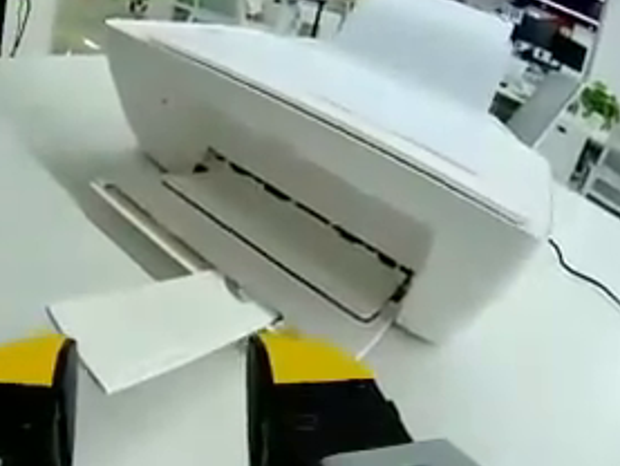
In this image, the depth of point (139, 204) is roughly 37 cm.
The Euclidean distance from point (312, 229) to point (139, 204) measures 15 cm.
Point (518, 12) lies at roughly 505 cm from the camera.
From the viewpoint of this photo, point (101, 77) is 68 cm away.
